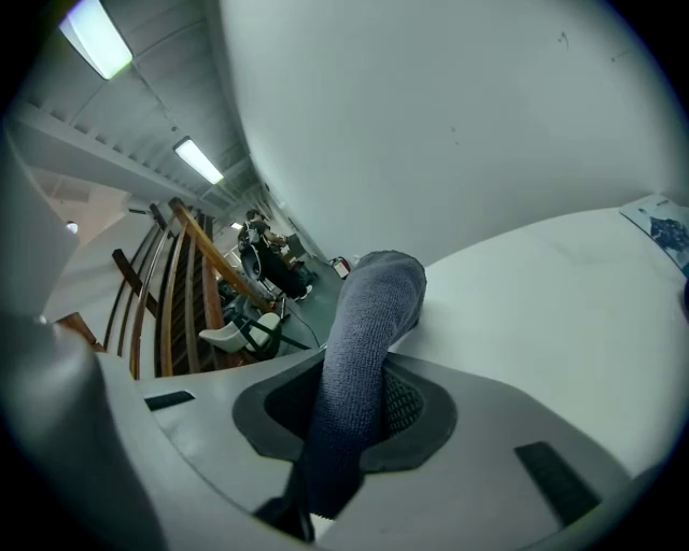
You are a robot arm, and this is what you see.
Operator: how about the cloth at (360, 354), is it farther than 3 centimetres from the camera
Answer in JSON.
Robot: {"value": true}
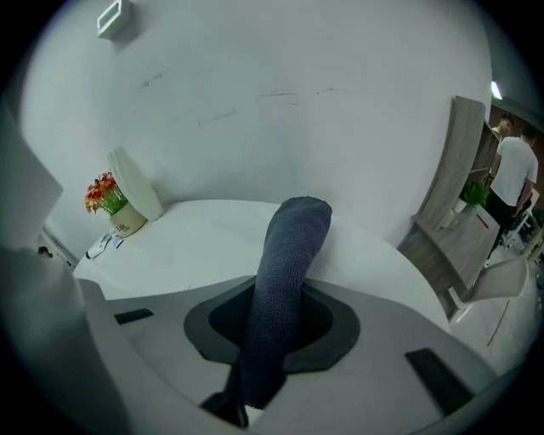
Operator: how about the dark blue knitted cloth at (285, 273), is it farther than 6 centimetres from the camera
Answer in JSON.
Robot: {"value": true}
